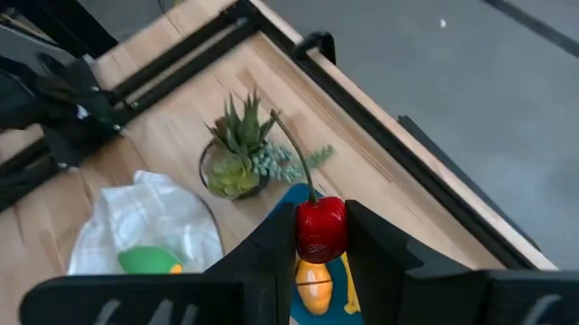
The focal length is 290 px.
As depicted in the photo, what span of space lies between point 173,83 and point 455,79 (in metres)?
1.34

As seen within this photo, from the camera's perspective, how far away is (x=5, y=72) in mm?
364

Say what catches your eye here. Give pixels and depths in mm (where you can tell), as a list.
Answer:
- thin stem [294, 148]
- small red fruit [322, 225]: 94 mm

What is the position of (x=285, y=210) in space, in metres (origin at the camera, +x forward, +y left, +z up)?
(0.096, 0.003, -0.016)

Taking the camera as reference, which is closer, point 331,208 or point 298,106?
point 331,208

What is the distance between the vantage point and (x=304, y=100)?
48.7 centimetres

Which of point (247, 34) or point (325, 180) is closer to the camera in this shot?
point (325, 180)

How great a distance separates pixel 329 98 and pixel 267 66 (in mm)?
133

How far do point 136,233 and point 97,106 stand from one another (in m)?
0.24

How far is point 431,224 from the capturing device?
38.9 cm

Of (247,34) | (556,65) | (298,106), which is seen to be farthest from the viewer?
(556,65)

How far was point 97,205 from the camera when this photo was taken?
0.43m

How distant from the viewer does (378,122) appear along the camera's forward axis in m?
0.44

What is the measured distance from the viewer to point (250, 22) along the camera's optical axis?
1.801ft

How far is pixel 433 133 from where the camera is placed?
4.337 ft

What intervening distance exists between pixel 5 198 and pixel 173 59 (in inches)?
14.35

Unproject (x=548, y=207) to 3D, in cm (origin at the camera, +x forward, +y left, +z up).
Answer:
(114.0, -99.0, -17.4)

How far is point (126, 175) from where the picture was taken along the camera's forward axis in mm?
487
